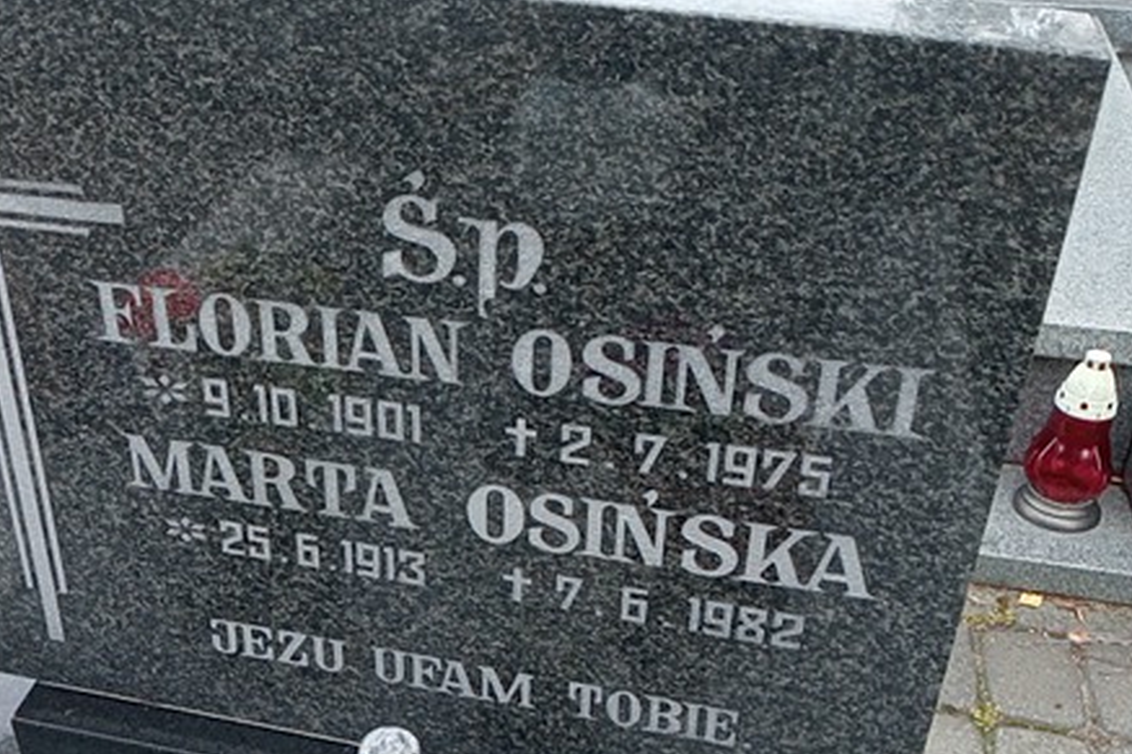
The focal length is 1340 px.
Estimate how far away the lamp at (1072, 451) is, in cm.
178.3
